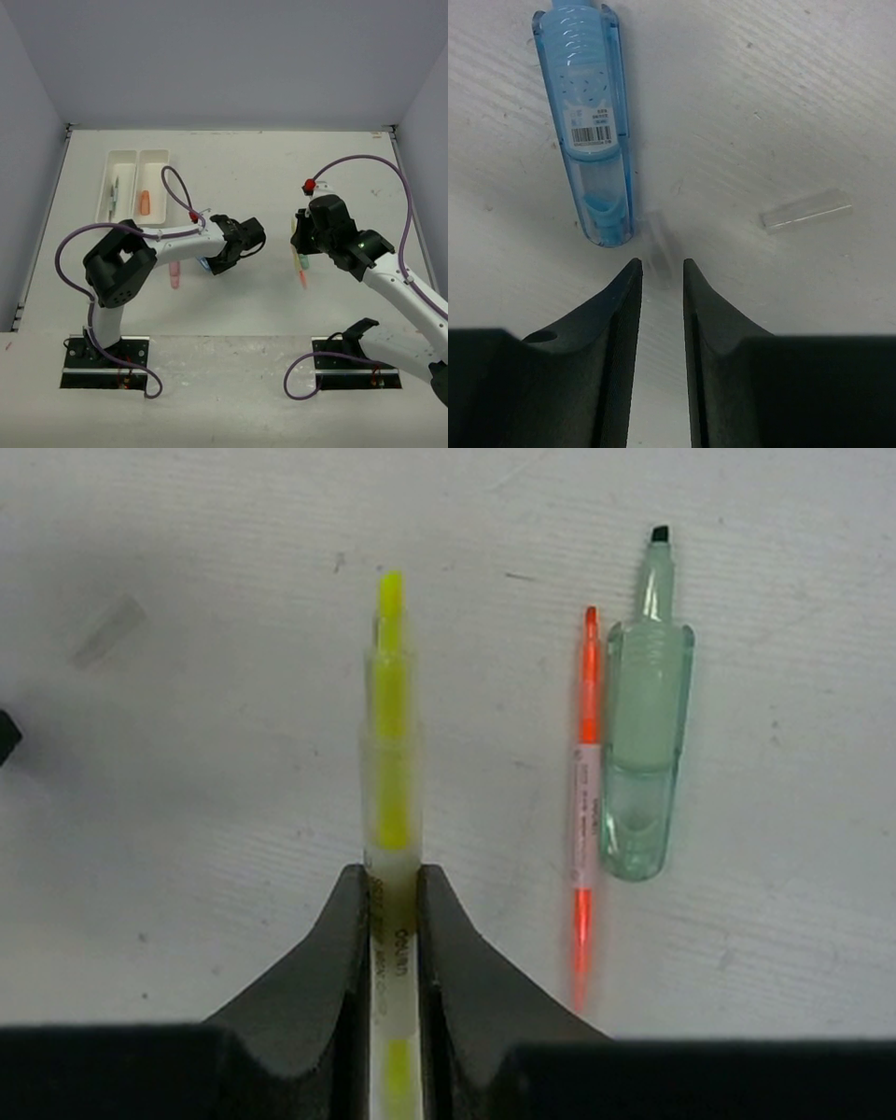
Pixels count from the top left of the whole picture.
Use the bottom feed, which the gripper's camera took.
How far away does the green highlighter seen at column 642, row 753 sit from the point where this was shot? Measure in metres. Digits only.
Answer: 0.268
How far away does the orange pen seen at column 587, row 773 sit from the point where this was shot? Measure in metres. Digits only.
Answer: 0.278
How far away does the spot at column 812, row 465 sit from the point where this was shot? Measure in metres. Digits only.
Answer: 0.264
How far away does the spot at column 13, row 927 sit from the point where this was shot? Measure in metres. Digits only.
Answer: 0.324
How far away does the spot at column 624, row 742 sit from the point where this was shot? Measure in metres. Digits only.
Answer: 0.269
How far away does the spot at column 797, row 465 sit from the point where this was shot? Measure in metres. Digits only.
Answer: 0.264
